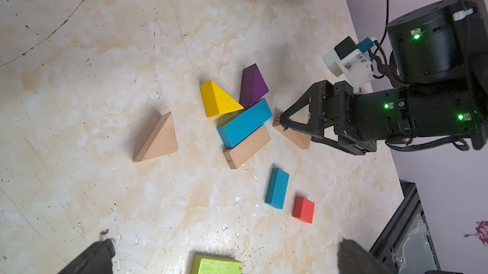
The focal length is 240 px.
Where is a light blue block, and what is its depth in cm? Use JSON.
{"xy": [252, 117], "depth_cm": 33.5}
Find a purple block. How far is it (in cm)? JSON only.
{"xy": [255, 88], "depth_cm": 33.3}
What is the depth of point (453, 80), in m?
0.232
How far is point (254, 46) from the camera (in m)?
0.384
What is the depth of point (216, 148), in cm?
31.4
